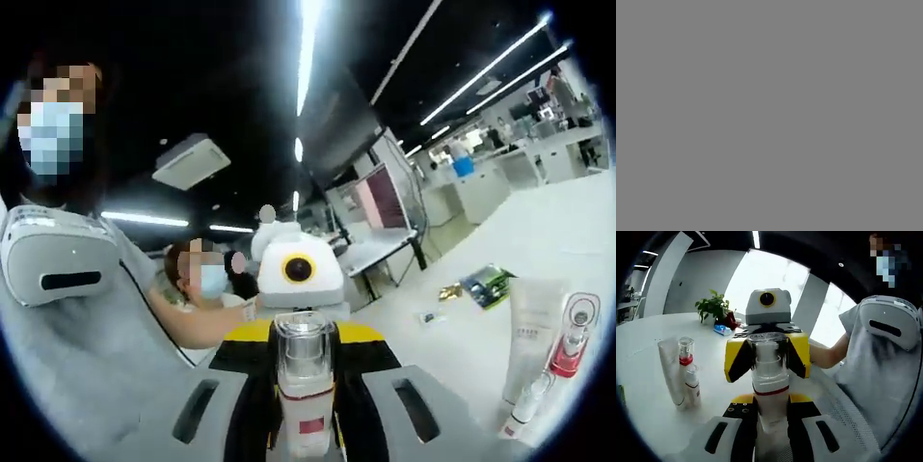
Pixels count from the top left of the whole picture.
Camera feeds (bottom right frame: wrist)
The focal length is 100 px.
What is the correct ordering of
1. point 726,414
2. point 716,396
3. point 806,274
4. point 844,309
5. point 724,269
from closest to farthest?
1. point 726,414
2. point 716,396
3. point 724,269
4. point 806,274
5. point 844,309

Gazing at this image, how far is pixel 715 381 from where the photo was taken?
0.301 m

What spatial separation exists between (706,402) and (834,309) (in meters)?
3.048

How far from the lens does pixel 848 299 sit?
2159 millimetres

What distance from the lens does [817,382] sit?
0.765 feet

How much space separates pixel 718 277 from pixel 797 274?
6.528ft

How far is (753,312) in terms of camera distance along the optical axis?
16.1cm

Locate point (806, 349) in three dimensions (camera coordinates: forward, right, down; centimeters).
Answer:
(6.6, 2.3, 0.2)

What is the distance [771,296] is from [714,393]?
0.304 m

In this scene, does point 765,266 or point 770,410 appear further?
point 765,266

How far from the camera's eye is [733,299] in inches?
83.43

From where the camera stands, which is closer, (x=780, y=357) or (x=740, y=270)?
(x=780, y=357)

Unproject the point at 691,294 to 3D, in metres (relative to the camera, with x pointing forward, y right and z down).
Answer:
(1.804, -2.111, -1.369)

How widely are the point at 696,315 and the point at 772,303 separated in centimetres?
141.5

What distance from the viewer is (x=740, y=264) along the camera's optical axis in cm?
182.4

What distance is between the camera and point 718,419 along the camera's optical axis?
5.3 centimetres

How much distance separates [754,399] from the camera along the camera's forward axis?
0.090m

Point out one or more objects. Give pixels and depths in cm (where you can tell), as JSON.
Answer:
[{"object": "potted plant", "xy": [713, 308], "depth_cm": 76.4}, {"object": "white tube", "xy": [669, 376]}, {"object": "pump bottle", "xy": [769, 380], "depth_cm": 7.4}, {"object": "small white bottle", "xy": [692, 384], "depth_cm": 15.1}, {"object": "white table", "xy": [645, 389]}, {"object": "red collar", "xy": [686, 359], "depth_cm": 15.6}]
